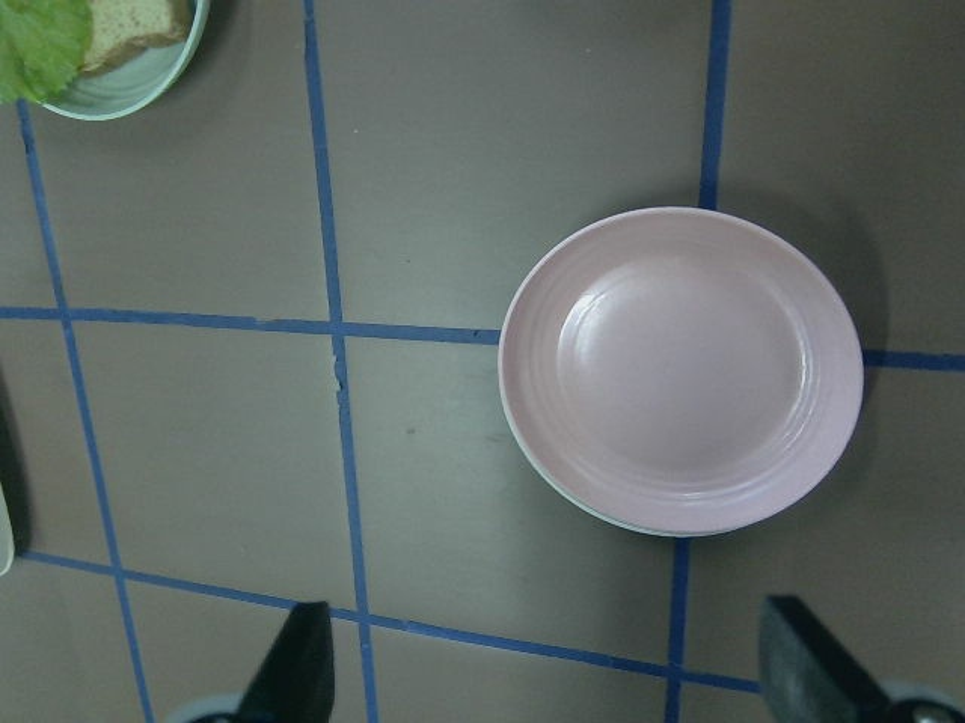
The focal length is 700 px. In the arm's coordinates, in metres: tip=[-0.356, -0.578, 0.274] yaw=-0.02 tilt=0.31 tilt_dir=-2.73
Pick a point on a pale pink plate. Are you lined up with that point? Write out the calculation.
Pale pink plate: pixel (682, 372)
Spot straight below the gripper: (641, 349)
Gap right in the picture ~ 0.025 m
Gap up in the picture ~ -0.013 m
Picture right, in the arm's axes = (cos(yaw), sin(yaw)) = (cos(-0.02), sin(-0.02)) = (1.000, -0.020)
Picture up, in the arm's axes = (-sin(yaw), cos(yaw)) = (0.020, 1.000)
Move = gap right * picture right + gap up * picture up = 0.025 * (1.000, -0.020) + (-0.013) * (0.020, 1.000) = (0.025, -0.013) m
New position = tip + move = (-0.356, -0.578) + (0.025, -0.013) = (-0.331, -0.591) m
Distance to move = sqrt(0.025**2 + (-0.013)**2) = 0.028 m
Lined up (within 0.02 m)? 0.028 >= 0.02, so no
